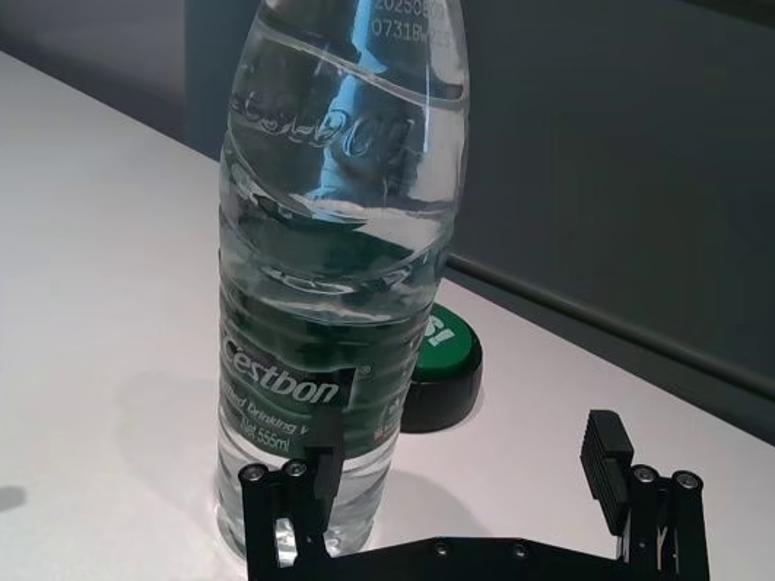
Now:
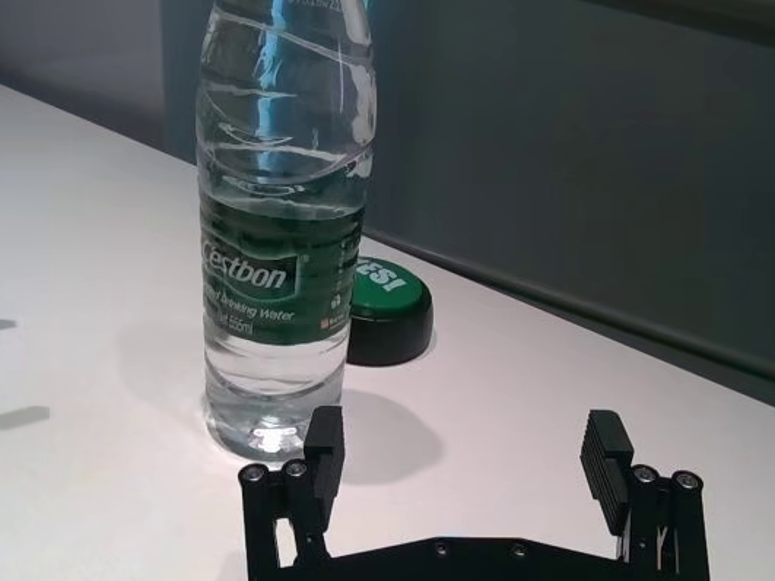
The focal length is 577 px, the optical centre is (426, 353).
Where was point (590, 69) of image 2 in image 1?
[656, 72]
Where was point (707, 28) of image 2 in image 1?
out of view
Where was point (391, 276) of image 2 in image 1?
[438, 326]
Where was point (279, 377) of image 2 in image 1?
hidden
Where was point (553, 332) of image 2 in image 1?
[613, 388]
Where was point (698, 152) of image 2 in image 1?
[770, 172]
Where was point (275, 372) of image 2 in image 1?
hidden
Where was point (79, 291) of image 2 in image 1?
[76, 325]
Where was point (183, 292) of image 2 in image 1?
[195, 329]
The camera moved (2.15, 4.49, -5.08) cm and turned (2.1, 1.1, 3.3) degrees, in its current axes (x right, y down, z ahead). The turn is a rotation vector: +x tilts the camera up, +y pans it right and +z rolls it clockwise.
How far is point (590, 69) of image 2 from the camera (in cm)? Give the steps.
Same point in image 1: (656, 72)
Lens distortion: small
Without the rotation = (656, 72) rotated by (-2.1, -1.1, -3.3) degrees = (624, 88)
Shift in x = 624 - 590 = 34 px
Pixels from centre = 624 - 426 = 198 px
Depth = (focal length × move right - pixels from centre × move ahead) / shift = (577 × 2.15 - 198 × (-5.08)) / 34 = (1240.55 - (-1005.84)) / 34 = 2246.39 / 34 = 66.1 cm
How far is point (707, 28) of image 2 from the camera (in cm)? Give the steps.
Same point in image 1: out of view, so can't triangulate
Estimated depth ≈ 57.8 cm
